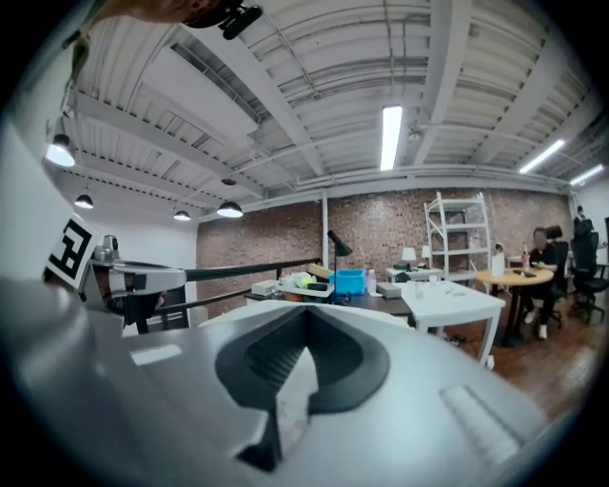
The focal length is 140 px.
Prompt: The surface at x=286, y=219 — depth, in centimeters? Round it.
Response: I'd say 368 centimeters.

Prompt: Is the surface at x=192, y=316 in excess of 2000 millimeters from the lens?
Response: yes

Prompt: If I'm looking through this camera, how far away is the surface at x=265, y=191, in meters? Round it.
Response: Somewhere near 4.06 meters.

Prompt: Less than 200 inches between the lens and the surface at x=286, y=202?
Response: yes

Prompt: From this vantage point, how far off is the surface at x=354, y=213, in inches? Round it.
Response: 118 inches or so.

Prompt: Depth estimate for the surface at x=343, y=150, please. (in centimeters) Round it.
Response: The surface at x=343, y=150 sits about 243 centimeters away.

